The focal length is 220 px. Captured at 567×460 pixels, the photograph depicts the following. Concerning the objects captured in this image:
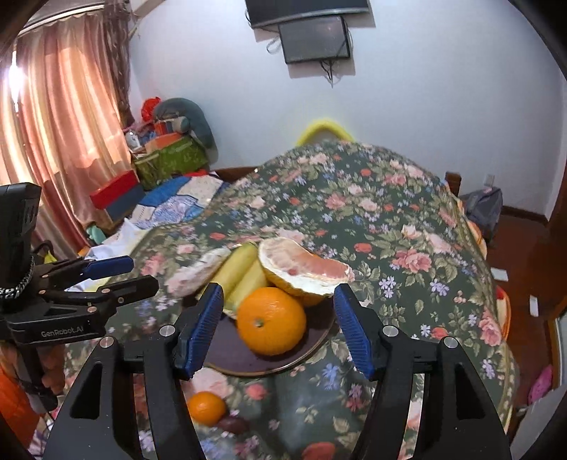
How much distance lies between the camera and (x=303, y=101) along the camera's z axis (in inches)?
48.03

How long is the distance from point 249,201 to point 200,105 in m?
1.434

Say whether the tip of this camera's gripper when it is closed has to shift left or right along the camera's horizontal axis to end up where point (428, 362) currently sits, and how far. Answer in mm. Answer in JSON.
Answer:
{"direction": "right", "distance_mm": 53}

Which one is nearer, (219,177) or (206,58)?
(219,177)

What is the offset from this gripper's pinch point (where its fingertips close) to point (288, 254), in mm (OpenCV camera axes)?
(10, -17, 96)

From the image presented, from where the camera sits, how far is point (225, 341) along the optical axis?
0.225 meters

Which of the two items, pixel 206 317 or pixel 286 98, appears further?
pixel 286 98

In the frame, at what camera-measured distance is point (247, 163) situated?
5.494 ft

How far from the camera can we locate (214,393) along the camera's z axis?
0.174 metres

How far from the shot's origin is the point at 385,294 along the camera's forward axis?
0.233 metres

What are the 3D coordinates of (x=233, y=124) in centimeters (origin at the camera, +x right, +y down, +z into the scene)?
(-32.6, -83.4, 148.4)

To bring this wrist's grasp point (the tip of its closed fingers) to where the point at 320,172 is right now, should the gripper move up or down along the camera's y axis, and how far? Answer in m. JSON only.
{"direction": "up", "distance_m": 0.190}

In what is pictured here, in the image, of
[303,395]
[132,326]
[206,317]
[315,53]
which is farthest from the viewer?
[315,53]

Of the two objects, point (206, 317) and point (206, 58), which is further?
point (206, 58)

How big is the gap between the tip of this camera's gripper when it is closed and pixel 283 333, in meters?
0.071

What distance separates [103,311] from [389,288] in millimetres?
282

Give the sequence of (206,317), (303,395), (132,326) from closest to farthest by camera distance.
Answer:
(206,317) < (303,395) < (132,326)

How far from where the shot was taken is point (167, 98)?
4.849 feet

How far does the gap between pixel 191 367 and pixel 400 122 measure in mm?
1482

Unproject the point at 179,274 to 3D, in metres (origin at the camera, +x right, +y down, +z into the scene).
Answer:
(-0.154, 0.062, 0.318)

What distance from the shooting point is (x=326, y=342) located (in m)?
0.204

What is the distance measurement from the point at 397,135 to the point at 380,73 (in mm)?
413

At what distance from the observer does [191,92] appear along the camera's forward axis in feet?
4.577

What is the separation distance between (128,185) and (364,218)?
1139mm

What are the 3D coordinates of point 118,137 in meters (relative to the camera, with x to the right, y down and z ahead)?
(-1.295, -0.796, 1.319)

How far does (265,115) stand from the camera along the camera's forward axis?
4.479 ft

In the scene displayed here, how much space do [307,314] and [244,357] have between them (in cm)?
8.4
